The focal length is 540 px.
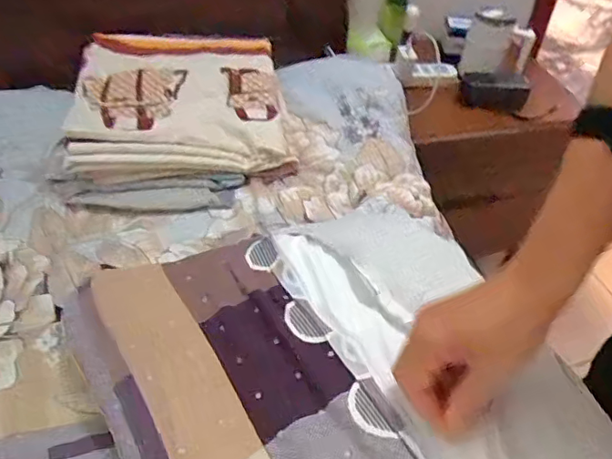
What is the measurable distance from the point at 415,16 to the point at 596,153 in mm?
997

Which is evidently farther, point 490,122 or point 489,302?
point 490,122

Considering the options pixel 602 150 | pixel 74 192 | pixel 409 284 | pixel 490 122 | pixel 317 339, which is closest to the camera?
pixel 602 150

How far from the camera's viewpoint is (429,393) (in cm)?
37.6

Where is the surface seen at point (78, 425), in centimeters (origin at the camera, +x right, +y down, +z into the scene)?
(-21.9, 18.9, 51.6)

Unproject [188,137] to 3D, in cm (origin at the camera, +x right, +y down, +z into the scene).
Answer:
(-16.4, -12.7, 74.4)

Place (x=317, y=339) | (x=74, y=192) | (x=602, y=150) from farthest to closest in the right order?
(x=74, y=192), (x=317, y=339), (x=602, y=150)

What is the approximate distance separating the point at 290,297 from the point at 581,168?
0.846 ft

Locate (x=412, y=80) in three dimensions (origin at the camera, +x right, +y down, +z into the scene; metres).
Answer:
(0.218, -0.306, 1.100)

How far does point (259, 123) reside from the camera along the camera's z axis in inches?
31.08

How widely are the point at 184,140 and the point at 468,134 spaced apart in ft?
1.949

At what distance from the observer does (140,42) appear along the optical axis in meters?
0.916

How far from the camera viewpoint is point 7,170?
77.4 centimetres

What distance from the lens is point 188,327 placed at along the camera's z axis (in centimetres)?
47.9

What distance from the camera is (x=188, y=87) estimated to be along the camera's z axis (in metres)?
0.816

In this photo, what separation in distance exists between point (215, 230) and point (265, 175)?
0.121 meters

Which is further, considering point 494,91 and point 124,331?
point 494,91

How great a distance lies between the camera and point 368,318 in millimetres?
466

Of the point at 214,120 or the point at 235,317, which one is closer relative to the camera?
the point at 235,317

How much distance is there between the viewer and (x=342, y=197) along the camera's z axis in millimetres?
749

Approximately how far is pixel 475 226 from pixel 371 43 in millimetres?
471

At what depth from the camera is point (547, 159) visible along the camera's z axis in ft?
3.754

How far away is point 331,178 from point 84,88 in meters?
0.381
